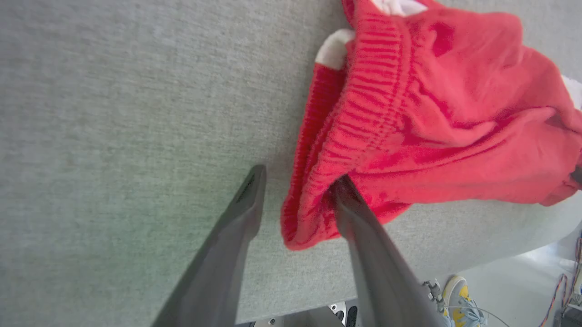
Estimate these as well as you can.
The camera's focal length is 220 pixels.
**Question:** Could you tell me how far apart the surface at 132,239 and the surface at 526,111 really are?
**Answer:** About 9.7 in.

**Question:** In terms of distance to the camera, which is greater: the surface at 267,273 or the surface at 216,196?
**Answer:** The surface at 267,273.

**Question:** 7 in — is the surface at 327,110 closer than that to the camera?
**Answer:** Yes.

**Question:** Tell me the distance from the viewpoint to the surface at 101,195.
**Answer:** About 3.4 in.

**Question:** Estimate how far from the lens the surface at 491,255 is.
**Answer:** About 8.6 in.

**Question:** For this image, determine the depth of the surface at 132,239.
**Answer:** About 3.7 in.

